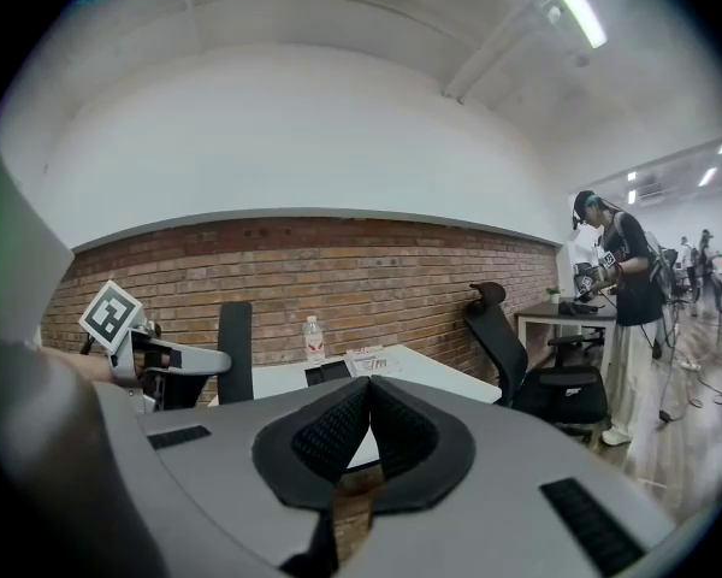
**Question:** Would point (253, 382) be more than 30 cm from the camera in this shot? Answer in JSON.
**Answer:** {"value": true}

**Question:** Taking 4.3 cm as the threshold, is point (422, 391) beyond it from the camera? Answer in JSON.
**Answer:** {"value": true}

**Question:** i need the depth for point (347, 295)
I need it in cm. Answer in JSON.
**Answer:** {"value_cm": 90}

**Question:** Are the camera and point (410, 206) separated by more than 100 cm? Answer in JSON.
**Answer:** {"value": false}

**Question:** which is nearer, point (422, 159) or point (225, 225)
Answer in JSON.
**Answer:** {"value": "point (225, 225)"}

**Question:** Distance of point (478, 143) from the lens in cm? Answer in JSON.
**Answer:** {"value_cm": 110}

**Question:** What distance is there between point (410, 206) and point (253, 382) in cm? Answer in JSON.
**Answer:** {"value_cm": 106}

